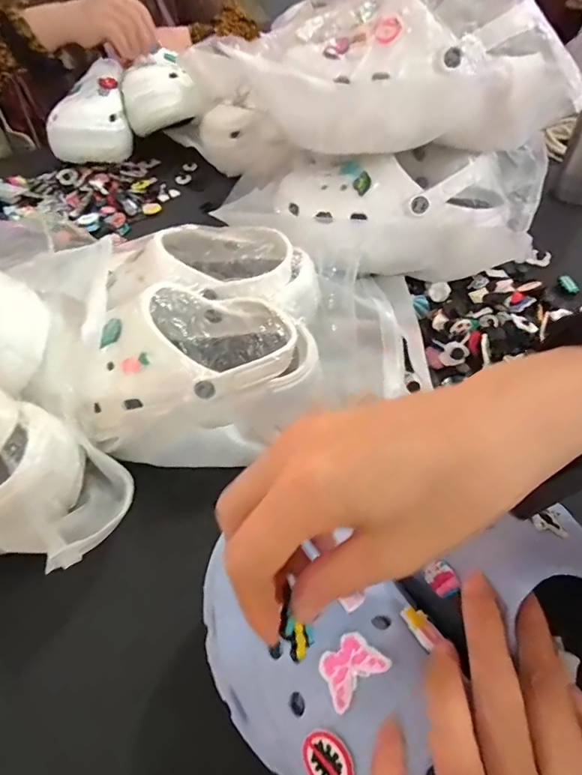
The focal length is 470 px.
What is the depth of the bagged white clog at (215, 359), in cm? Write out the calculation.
Opposite edges: (91, 369), (315, 369)
Physical size: about 18.3 cm
Size in the image = 315 - 91 = 224 px
Depth = focal length * physical size / size in the image = 470 * 18.3 / 224 = 38.4 cm
